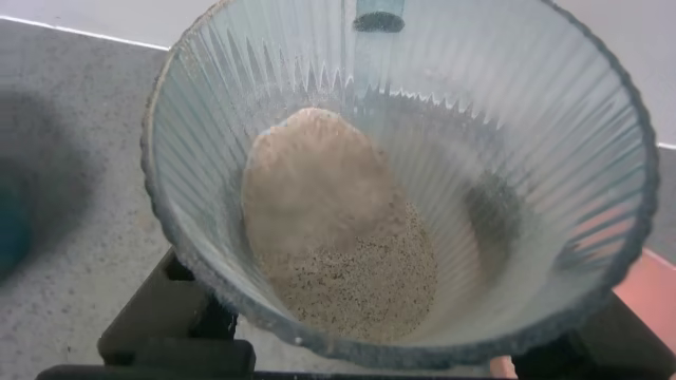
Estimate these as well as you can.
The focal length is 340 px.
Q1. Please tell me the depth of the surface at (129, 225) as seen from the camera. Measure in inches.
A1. 11.4 inches.

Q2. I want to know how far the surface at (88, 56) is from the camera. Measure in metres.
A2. 0.375 metres.

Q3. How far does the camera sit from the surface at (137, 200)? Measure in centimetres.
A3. 30.2 centimetres.

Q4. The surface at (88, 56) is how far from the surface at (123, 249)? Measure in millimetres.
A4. 241 millimetres.

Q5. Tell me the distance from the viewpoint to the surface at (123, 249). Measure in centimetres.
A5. 28.1 centimetres.

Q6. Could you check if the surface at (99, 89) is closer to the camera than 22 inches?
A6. Yes.

